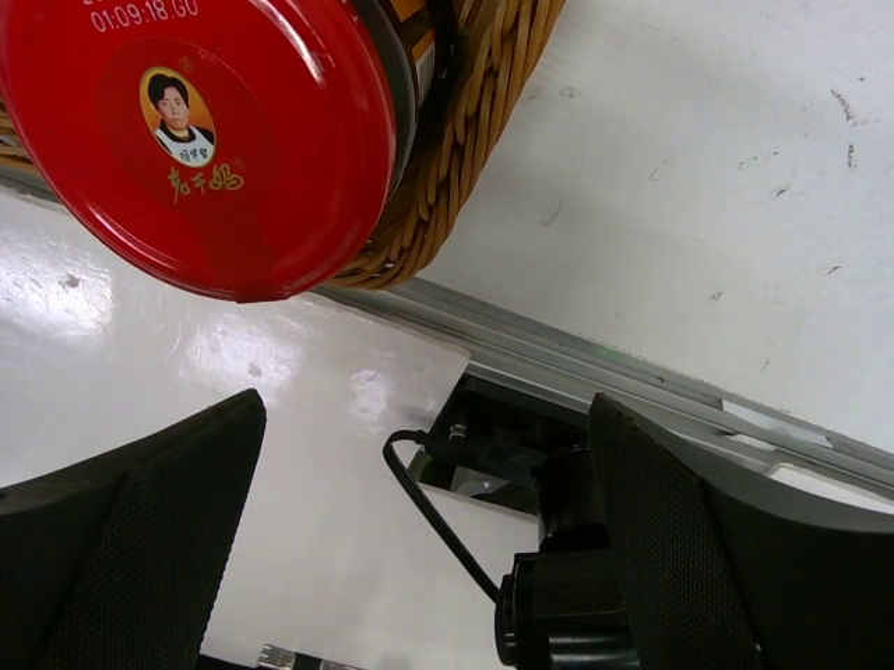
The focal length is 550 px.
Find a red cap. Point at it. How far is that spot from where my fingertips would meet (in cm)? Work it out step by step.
Where the fingertips would meet: at (423, 404), depth ≈ 14.9 cm
Red cap: at (215, 136), depth ≈ 8.8 cm
Forward = object depth - fingertip depth = 8.8 - 14.9 = -6.1 cm
Right of the fingertips ≈ -3.1 cm
Down from the fingertips ≈ -5.0 cm
Distance = √(forward² + right² + down²) = √((-6.1)² + (-3.1)² + (-5.0)²) = 8.5 cm
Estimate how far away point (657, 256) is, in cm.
25.4
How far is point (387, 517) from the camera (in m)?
0.416
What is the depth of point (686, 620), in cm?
8.6
